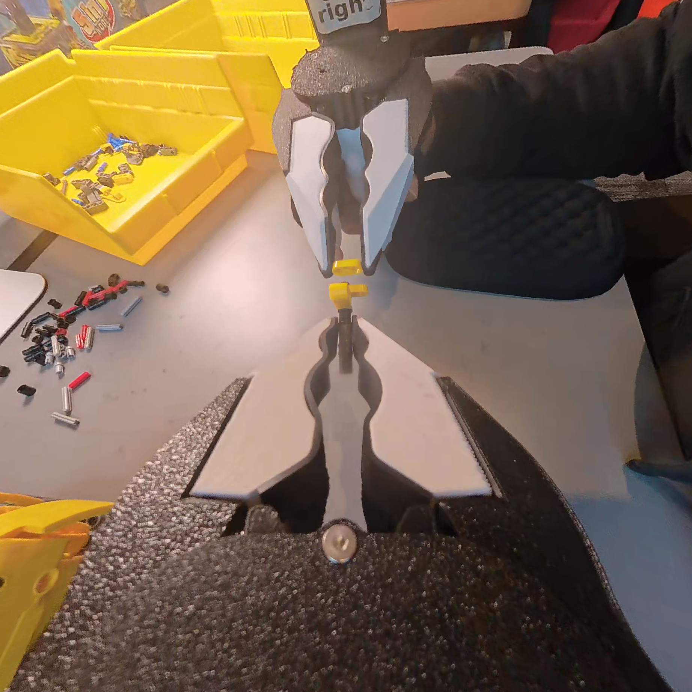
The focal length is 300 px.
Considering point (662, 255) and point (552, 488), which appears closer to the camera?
point (552, 488)

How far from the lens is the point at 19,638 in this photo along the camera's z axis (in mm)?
93

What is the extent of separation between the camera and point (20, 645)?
3.66 inches

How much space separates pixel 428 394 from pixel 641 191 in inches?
62.73

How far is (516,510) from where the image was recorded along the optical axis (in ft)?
0.20

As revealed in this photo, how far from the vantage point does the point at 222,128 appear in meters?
0.36

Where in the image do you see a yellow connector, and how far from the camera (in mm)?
[345,292], 136 mm

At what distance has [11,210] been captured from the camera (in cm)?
37.3

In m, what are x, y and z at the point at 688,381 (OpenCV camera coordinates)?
(0.193, 0.021, 0.168)

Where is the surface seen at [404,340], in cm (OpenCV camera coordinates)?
(4.5, -0.3, 23.1)

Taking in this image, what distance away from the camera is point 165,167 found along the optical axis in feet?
1.35

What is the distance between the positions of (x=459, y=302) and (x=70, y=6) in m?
0.64

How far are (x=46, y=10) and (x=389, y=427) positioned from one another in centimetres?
68.1

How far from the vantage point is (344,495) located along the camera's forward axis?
18.1cm

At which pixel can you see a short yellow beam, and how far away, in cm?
[347, 267], 14.9 cm

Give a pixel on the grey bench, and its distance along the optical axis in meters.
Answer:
[222, 240], 0.323 meters

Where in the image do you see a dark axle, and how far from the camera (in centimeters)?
(344, 342), 14.4 centimeters

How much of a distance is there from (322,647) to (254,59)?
418 mm

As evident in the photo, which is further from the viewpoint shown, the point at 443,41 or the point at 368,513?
the point at 443,41

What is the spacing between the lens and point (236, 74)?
0.32 m

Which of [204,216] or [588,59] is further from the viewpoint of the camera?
[204,216]
